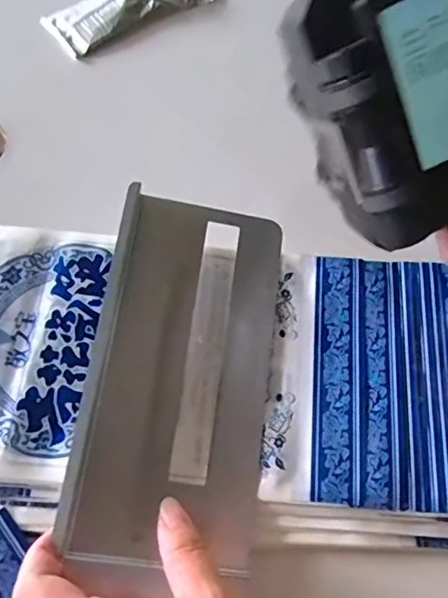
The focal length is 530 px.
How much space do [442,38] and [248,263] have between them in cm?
18.3

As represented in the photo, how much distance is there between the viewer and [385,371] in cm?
31.2

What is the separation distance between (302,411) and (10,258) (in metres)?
0.200

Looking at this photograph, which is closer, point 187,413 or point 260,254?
point 187,413

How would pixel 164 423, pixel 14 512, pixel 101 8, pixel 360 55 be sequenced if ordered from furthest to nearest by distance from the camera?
1. pixel 101 8
2. pixel 164 423
3. pixel 14 512
4. pixel 360 55

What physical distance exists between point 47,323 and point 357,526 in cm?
21.0

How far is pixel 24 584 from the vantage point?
0.228 m

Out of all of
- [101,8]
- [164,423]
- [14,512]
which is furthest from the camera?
[101,8]

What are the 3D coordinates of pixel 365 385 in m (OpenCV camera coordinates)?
(0.083, 0.051, 0.310)

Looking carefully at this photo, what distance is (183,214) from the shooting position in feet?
1.140

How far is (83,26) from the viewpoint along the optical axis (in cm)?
43.0

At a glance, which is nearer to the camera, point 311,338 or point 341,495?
point 341,495

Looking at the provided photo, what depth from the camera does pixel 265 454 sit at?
29.7 cm

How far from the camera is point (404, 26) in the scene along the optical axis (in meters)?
0.177

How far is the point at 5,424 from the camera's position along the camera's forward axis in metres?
0.291

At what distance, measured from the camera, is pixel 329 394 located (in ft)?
1.019

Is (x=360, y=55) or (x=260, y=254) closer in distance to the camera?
(x=360, y=55)

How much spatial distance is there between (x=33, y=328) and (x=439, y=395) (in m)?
0.240

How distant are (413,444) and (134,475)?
0.158 m

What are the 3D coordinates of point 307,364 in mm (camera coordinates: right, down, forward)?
(51, 40, 320)

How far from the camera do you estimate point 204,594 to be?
0.760 feet

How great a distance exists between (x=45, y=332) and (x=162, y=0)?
0.971 ft

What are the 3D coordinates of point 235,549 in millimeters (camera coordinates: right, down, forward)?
(6, 137, 287)
